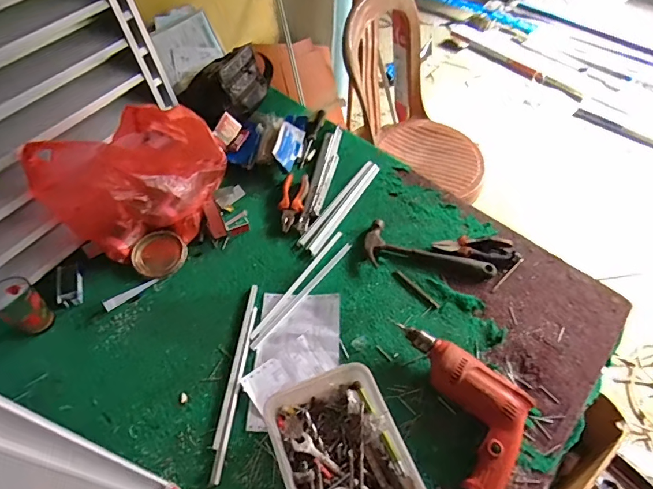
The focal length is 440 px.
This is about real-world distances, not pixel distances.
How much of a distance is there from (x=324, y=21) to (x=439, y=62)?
3.640 feet

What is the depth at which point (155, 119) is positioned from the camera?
2.087 ft

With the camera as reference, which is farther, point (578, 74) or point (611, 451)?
point (578, 74)

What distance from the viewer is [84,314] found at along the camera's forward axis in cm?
75.7

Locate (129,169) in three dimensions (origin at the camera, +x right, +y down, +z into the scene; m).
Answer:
(-0.338, -0.128, 0.746)

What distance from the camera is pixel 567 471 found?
112.8 cm

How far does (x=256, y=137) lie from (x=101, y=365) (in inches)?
22.81

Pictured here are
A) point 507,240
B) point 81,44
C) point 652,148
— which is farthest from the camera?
point 652,148

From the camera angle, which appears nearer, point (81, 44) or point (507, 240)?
point (81, 44)

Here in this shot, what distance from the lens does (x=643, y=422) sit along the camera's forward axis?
51.41 inches

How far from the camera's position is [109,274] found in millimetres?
801

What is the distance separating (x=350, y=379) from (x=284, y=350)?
0.399 feet

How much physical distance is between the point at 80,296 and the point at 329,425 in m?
0.493

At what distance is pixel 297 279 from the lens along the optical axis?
2.637 ft

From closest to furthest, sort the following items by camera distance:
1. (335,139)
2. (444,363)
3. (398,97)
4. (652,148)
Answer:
1. (444,363)
2. (335,139)
3. (398,97)
4. (652,148)

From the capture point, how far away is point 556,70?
2316mm

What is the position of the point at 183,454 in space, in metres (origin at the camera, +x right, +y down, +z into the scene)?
(-0.208, 0.305, 0.633)

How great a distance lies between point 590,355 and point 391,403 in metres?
0.356

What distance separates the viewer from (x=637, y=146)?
2.069 meters

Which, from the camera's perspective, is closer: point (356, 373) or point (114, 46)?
point (356, 373)

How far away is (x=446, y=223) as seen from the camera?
90.0cm

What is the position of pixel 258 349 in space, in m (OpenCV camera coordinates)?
(-0.112, 0.175, 0.726)

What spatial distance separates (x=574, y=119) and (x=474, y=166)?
1235 millimetres
